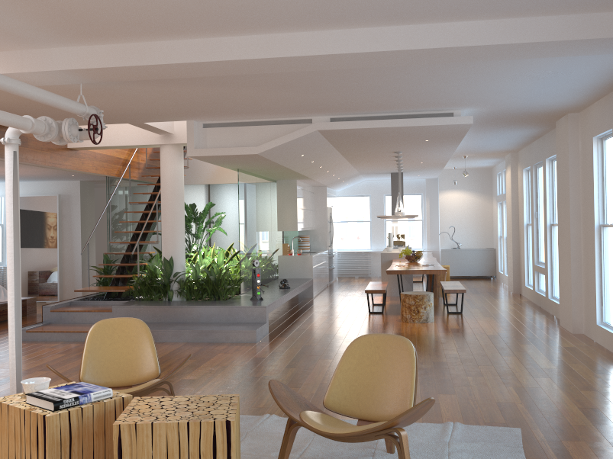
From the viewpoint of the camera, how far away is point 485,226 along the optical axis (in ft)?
55.4

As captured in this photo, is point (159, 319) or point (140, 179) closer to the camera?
point (159, 319)

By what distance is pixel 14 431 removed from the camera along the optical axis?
340 cm

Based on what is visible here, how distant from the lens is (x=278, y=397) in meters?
3.67

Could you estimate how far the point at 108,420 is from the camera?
347cm

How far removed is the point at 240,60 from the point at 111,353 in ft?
7.65

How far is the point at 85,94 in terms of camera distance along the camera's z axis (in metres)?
6.50

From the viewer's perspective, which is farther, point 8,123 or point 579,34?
point 8,123

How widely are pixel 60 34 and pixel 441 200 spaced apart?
13.3 metres

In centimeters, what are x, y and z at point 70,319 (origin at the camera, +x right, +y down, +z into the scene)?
(-317, 121, 906)

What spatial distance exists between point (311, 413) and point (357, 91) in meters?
3.83

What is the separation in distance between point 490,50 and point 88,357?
3599 mm

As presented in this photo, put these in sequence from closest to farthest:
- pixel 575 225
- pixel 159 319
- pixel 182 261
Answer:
pixel 575 225
pixel 159 319
pixel 182 261

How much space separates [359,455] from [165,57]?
10.3ft

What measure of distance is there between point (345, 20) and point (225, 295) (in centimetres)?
542

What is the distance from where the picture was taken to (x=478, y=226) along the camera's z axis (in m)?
16.9

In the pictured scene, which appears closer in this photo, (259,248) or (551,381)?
(551,381)

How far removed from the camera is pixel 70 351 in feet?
25.5

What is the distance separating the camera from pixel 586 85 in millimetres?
6579

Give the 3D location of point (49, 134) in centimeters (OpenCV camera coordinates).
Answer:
(-216, -80, 566)

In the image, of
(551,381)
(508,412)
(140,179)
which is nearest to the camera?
(508,412)

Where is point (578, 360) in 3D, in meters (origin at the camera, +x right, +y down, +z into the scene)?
(2.70, 1.30, 6.78)

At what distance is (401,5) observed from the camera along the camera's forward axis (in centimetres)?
433
